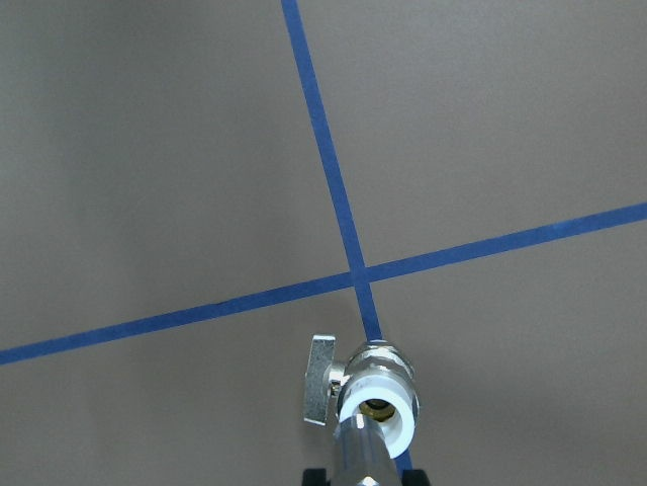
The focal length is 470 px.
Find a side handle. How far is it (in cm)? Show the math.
Location: (321, 379)
Endpoints: (314, 423), (322, 334)
Size in the image = √((322 - 314)² + (423 - 334)²) = 89 px
Physical size ≈ 4.9 cm
Depth = focal length · physical size / size in the image = 470 · 4.9 / 89 = 25.9 cm
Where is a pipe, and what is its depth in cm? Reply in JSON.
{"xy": [356, 457], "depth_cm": 15.5}
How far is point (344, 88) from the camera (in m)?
0.30
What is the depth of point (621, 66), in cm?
28.0
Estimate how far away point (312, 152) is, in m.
0.30
